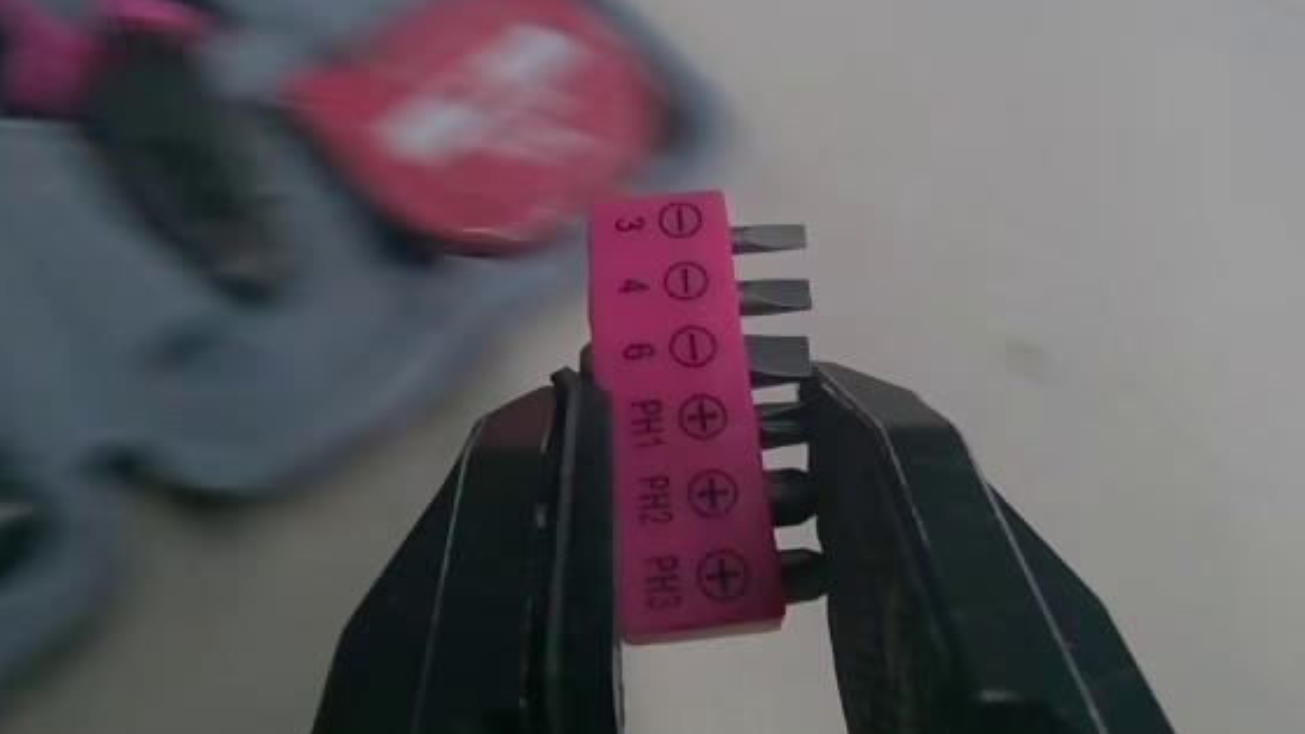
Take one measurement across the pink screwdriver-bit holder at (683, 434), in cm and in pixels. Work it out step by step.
True span ≈ 4.7 cm
Endpoints: (657, 195), (705, 634)
Span in the image = sqrt((705 - 657)^2 + (634 - 195)^2) = 442 px
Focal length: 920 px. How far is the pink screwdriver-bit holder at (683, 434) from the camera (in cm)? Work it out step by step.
Distance from the camera = focal length * true span / span in the image = 920 * 4.7 / 442 = 9.8 cm
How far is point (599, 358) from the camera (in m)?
0.095
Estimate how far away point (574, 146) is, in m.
0.180
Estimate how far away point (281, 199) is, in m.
0.168
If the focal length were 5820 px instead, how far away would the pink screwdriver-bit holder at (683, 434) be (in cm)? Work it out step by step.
Distance from the camera = focal length * true span / span in the image = 5820 * 4.7 / 442 = 61.9 cm
